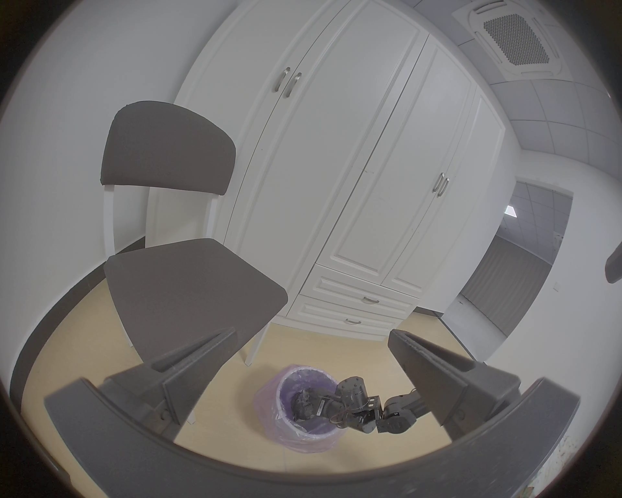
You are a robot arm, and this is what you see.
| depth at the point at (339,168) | 593 millimetres |
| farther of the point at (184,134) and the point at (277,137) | The point at (277,137) |
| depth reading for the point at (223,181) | 490 millimetres |
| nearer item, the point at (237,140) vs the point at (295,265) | The point at (237,140) |
